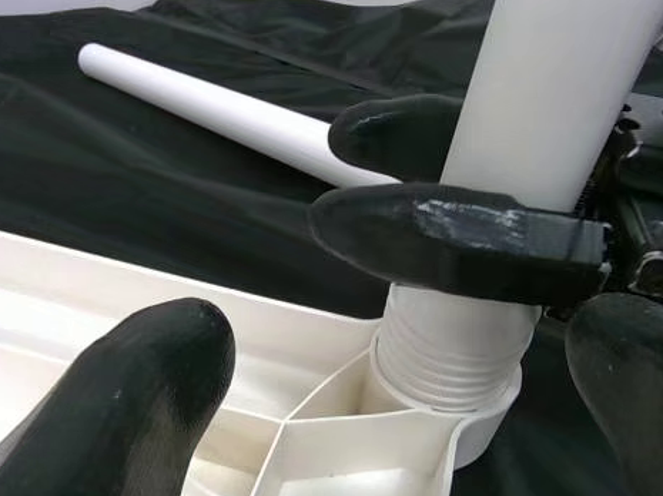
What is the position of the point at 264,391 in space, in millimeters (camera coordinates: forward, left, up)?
(230, 27, -57)

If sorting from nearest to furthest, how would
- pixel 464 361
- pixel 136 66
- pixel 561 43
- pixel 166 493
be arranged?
pixel 166 493
pixel 561 43
pixel 464 361
pixel 136 66

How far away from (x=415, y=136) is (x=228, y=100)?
0.845ft

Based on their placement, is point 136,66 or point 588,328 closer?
point 588,328

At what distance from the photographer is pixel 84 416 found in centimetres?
6.2

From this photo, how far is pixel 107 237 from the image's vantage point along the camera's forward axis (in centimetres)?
33.6

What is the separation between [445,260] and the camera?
12.8 cm

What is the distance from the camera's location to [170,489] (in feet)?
0.245

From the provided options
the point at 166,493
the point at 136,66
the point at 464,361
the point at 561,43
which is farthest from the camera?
the point at 136,66

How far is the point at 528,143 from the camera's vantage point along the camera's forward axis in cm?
13.0

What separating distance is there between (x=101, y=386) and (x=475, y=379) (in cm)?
14.0

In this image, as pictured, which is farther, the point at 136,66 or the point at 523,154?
the point at 136,66

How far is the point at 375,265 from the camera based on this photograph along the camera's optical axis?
5.56 inches

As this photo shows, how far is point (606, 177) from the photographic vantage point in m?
0.139

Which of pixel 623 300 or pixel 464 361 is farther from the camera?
pixel 464 361

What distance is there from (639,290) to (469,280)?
0.039 m

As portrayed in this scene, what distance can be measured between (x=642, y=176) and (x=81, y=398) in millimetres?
125

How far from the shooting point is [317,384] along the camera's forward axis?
0.225 meters

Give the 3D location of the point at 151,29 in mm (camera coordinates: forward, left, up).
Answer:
(616, 184, 224)

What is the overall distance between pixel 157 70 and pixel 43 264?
0.270 m

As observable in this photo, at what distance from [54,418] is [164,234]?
0.286 meters

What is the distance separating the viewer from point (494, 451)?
9.30 inches

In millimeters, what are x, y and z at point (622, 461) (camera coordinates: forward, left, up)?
(84, -44, -32)
